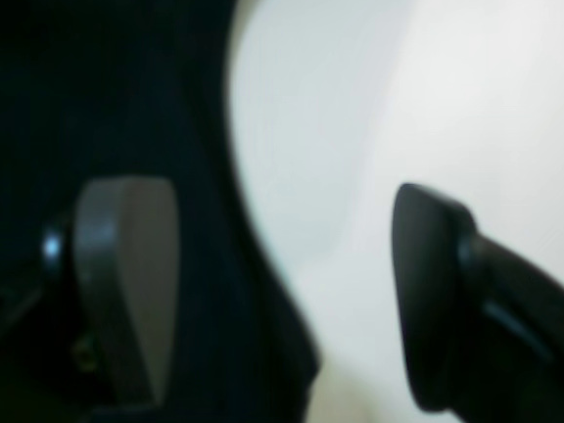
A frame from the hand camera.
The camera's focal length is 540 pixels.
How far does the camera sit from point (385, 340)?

20.3 cm

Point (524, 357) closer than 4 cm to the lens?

no

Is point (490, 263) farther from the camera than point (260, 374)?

no

